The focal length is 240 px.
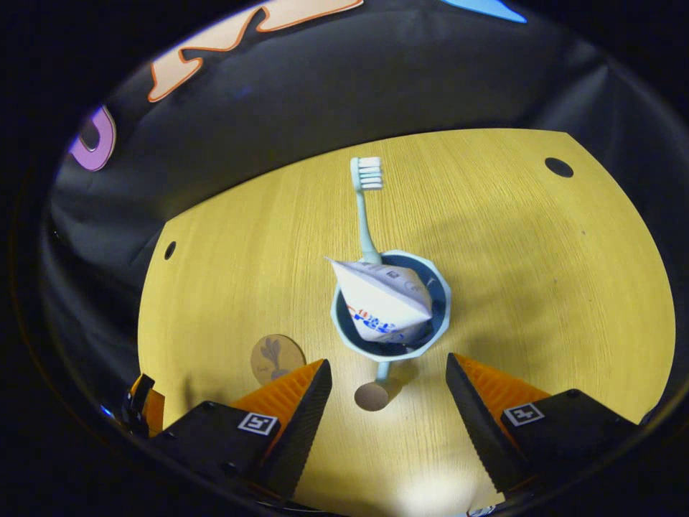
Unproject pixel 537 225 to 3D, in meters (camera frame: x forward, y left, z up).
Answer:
(0.209, -0.235, 0.051)

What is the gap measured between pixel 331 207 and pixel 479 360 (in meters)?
0.28

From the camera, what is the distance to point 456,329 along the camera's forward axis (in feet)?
0.64

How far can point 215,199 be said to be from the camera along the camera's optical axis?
1.498 feet

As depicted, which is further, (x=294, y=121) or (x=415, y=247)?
(x=294, y=121)

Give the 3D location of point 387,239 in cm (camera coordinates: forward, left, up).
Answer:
(26.7, -5.1, 2.5)

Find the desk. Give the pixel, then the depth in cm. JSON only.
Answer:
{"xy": [536, 273], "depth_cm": 18.7}

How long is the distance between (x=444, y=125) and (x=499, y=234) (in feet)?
0.99

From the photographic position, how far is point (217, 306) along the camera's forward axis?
307 millimetres

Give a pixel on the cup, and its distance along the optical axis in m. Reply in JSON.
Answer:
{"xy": [441, 303], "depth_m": 0.128}

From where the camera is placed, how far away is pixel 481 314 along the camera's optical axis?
19.2 cm

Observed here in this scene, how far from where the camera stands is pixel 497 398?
69mm

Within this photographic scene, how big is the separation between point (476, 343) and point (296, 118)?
0.46 m

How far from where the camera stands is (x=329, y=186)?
0.35m

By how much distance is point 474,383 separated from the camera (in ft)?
0.29

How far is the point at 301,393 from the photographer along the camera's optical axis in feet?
0.32

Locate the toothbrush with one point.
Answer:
(367, 245)

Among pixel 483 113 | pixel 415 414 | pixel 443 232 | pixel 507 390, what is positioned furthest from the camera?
pixel 483 113

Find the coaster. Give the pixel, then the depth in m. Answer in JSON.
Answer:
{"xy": [276, 356], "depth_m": 0.239}

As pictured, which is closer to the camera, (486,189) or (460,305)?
(460,305)

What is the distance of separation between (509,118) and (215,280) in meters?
0.67
